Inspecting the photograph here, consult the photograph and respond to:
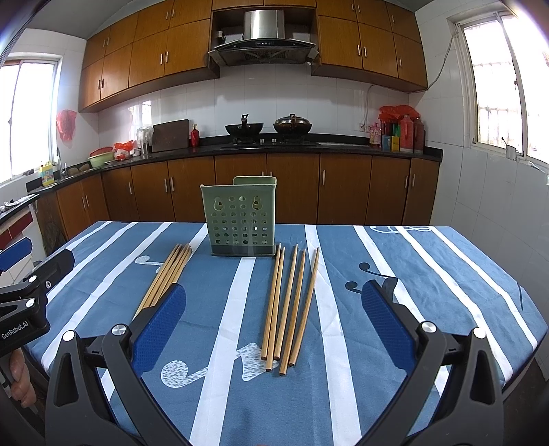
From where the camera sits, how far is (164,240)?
1.513ft

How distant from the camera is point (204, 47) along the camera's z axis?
1219 millimetres

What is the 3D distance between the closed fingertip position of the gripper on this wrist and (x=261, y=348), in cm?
14.3

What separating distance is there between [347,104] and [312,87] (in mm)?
383

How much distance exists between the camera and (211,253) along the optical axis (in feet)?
1.374

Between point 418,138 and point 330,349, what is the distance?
81.37 inches

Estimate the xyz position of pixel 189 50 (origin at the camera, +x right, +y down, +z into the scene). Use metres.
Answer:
(-0.702, -1.429, 1.220)

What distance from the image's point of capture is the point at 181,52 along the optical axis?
1220 mm

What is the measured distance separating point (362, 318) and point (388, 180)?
1543mm

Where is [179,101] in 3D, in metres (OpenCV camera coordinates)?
(-0.946, -1.216, 1.718)

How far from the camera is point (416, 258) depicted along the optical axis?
14.86 inches

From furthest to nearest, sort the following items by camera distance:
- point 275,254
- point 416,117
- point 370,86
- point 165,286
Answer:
point 370,86, point 416,117, point 275,254, point 165,286

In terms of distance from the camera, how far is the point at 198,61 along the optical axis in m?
1.270

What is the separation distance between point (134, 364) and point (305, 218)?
62.78 inches

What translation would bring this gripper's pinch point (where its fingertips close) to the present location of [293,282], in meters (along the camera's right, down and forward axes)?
(0.030, 0.060, 0.203)

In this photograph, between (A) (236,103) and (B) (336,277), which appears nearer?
(B) (336,277)

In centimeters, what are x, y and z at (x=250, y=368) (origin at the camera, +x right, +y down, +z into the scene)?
(-2.6, 15.9, 19.0)

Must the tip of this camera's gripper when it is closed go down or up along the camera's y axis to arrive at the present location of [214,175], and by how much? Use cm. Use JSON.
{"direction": "up", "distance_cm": 37.6}

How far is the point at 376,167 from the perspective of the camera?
1.457m

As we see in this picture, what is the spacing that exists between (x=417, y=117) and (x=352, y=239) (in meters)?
1.940

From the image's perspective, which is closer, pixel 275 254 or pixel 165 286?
pixel 165 286

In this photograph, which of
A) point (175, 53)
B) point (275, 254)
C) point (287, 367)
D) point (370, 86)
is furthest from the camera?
point (370, 86)

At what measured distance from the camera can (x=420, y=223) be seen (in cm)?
164.7

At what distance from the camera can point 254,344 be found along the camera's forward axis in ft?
0.732

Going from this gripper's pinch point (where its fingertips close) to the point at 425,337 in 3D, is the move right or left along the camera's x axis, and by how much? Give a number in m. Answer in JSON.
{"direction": "right", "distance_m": 0.055}

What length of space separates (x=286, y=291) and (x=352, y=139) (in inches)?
77.74

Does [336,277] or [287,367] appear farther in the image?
[336,277]
